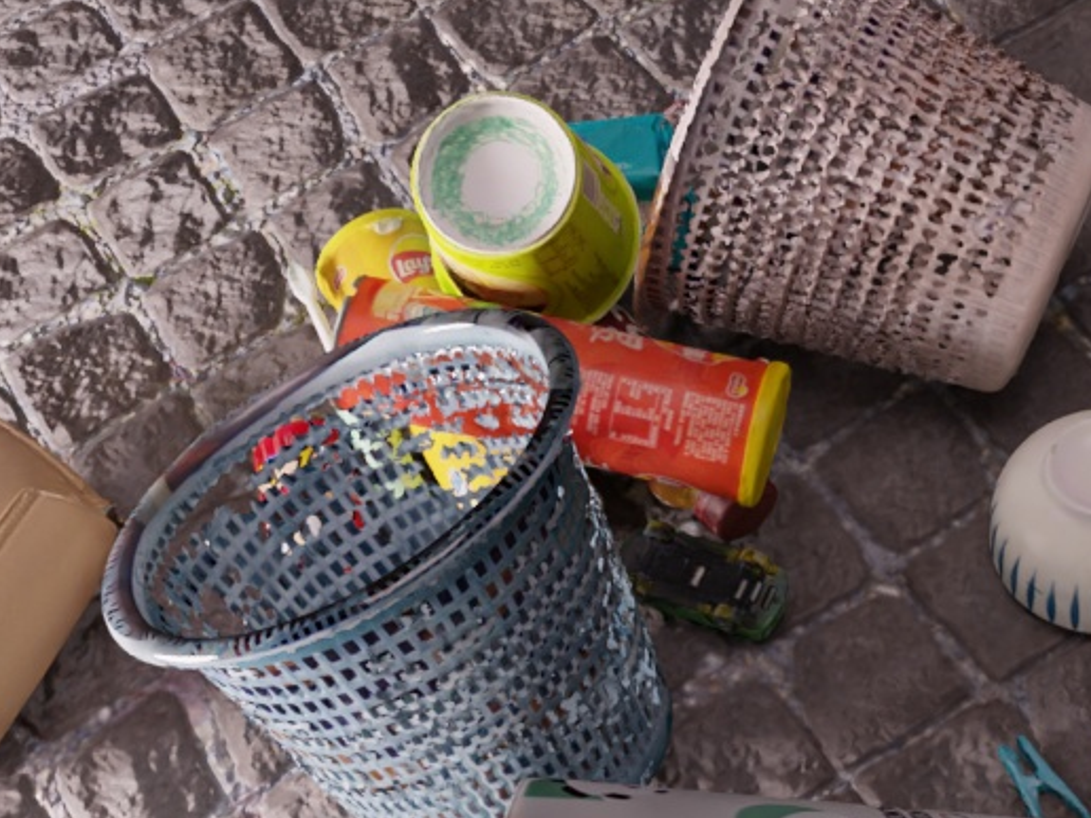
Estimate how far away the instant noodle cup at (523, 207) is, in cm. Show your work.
Edges: (414, 206), (639, 206)
Physical span across the view ≈ 11.1 cm
Apparent span = 639 − 414 = 225 px
Focal length ≈ 1940 px
Distance from the camera = focal length × physical span ÷ apparent span = 1940 × 11.1 ÷ 225 = 95.7 cm
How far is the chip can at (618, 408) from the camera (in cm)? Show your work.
Edges: (337, 342), (781, 434)
Physical span across the view ≈ 22.0 cm
Apparent span = √((781 − 337)² + (434 − 342)²) = 453 px
Distance from the camera = focal length × physical span ÷ apparent span = 1940 × 22.0 ÷ 453 = 94.2 cm
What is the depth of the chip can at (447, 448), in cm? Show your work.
Edges: (334, 232), (498, 472)
Physical span across the view ≈ 15.5 cm
Apparent span = √((498 − 334)² + (472 − 232)²) = 291 px
Distance from the camera = focal length × physical span ÷ apparent span = 1940 × 15.5 ÷ 291 = 103.3 cm
